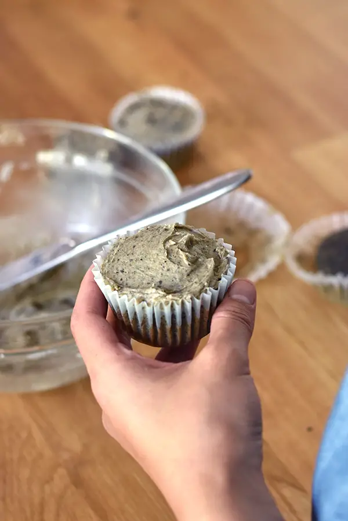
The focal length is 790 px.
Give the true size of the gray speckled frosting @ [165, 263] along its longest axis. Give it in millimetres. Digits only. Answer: 63
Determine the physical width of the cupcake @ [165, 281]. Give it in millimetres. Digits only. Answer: 66
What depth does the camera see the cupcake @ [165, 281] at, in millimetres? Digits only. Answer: 385
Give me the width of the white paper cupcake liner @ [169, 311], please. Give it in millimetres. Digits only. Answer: 59
